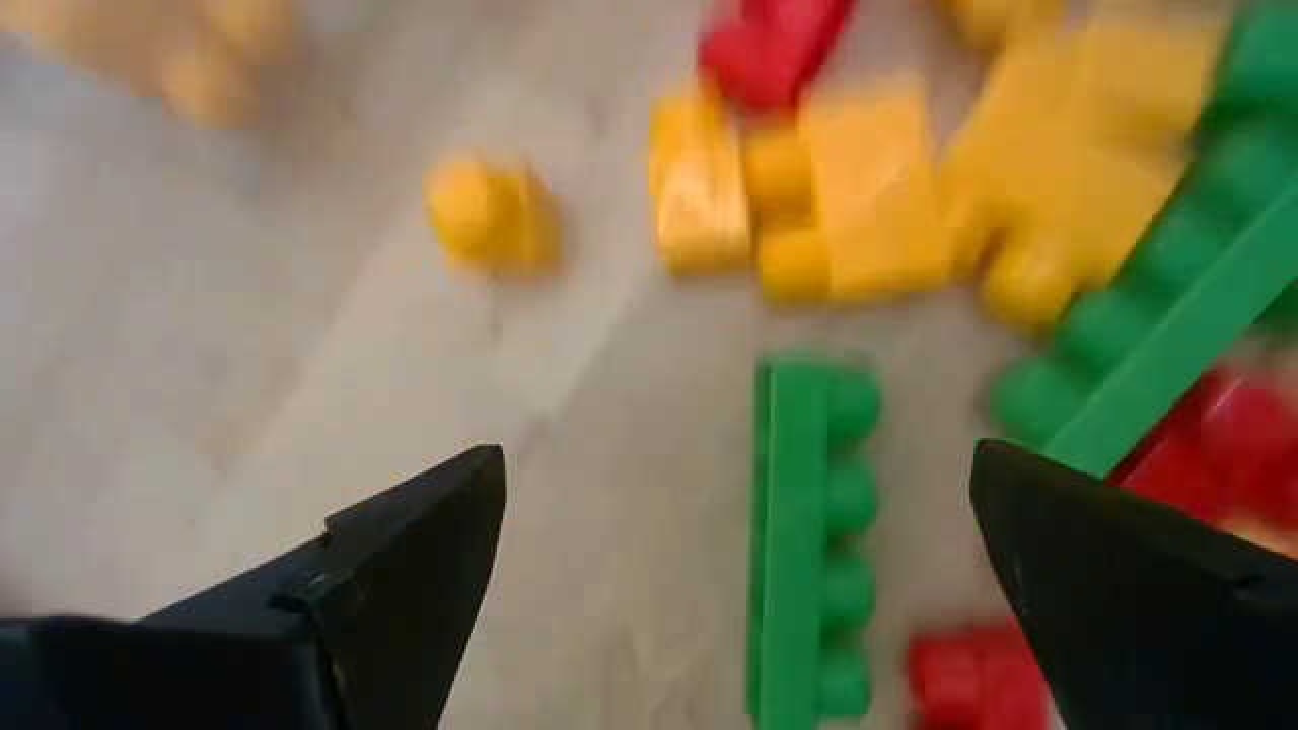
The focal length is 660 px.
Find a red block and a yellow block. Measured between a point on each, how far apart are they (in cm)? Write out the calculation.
Red block: at (763, 49), depth ≈ 21.4 cm
Yellow block: at (696, 171), depth ≈ 21.4 cm
Offset in the image plane ≈ 4.6 cm
Depth offset = 21.4 − 21.4 = 0.0 cm
Distance = √(offset in the image plane² + depth offset²) = √(4.6² + 0.0²) = 4.6 cm
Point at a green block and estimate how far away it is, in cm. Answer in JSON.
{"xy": [1084, 396], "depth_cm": 20.2}
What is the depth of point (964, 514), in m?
0.23
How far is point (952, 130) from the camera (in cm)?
22.9
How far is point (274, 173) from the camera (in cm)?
26.0
